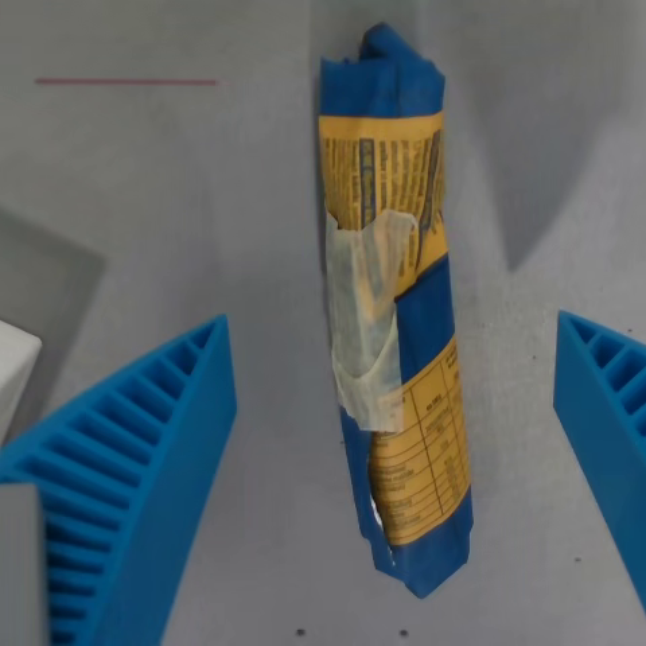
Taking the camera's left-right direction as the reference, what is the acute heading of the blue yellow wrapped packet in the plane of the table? 82°
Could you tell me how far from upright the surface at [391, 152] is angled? 85°
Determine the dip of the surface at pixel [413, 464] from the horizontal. 31°
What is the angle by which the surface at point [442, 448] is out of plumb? 39°
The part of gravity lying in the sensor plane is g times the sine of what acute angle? 25°
